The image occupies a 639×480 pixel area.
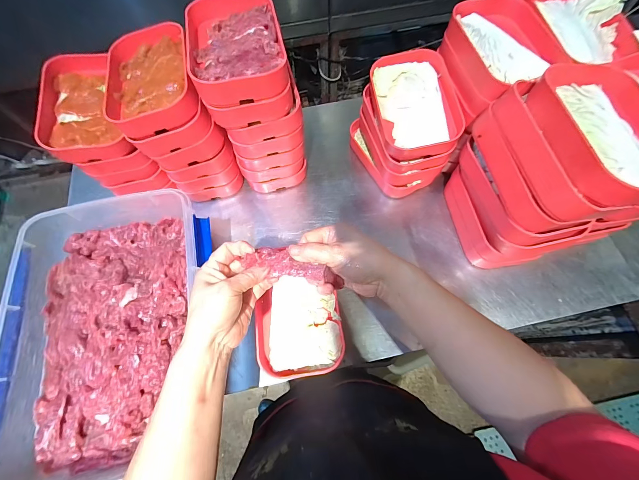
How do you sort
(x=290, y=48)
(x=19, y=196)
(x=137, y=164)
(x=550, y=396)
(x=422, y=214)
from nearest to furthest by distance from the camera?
(x=550, y=396), (x=137, y=164), (x=422, y=214), (x=290, y=48), (x=19, y=196)

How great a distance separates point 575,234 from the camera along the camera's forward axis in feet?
1.311

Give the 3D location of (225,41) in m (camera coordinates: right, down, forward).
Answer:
(-0.132, -0.278, 0.399)

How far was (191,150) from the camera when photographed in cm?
44.4

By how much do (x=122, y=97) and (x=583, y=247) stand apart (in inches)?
31.54

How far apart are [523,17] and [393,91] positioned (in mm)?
214

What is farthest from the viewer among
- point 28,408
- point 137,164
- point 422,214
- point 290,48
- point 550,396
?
point 290,48

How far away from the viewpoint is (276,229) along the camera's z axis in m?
0.547

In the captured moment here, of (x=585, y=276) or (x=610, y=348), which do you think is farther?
(x=610, y=348)

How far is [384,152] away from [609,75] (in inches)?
11.63

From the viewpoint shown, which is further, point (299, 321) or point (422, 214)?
point (422, 214)

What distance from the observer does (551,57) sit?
0.416 metres

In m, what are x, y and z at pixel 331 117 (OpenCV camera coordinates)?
(0.028, -0.282, 0.656)

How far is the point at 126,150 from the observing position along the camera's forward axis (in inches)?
17.58

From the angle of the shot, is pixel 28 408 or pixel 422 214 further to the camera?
pixel 422 214

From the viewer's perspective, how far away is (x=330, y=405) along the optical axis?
0.343m

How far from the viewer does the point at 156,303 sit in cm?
43.8

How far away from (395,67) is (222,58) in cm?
29.0

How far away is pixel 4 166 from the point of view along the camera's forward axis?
1596mm

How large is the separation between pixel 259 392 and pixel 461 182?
3.602 feet

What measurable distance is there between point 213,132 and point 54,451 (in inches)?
18.69

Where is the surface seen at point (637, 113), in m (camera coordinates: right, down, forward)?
(0.397, -0.158, 0.355)

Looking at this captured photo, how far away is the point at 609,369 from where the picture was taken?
0.991 metres
